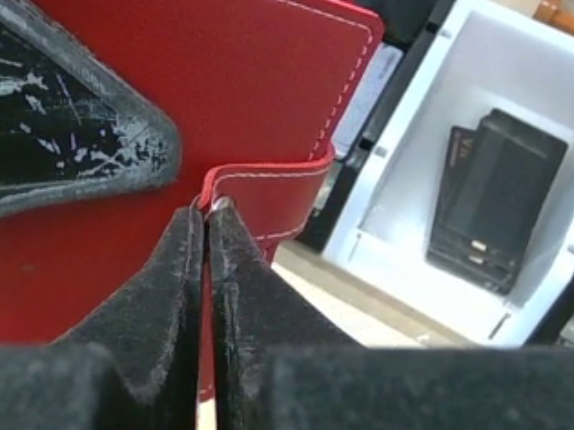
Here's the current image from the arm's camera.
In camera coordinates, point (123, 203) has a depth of 14.5 centimetres.
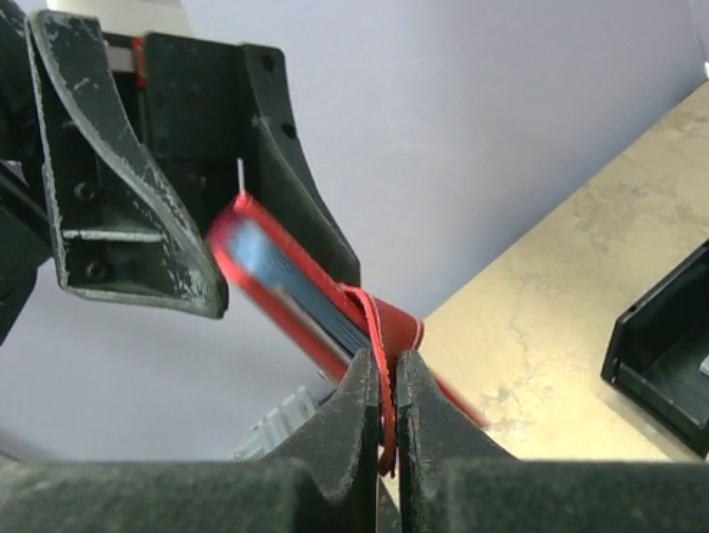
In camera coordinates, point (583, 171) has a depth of 79.4 centimetres.
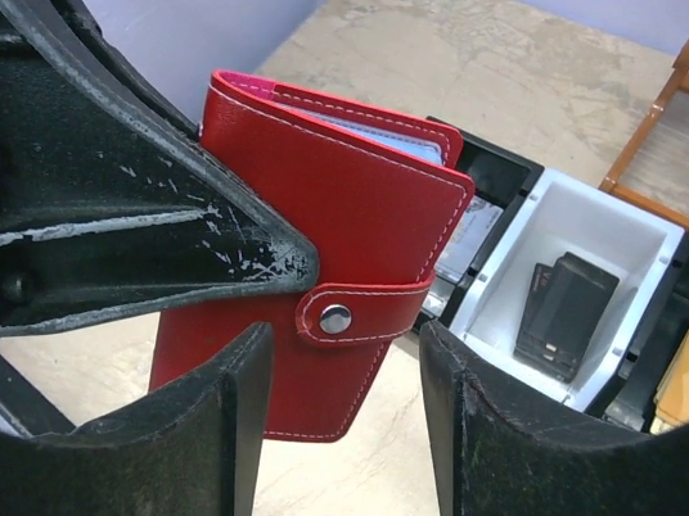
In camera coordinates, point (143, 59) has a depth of 55.7 centimetres.
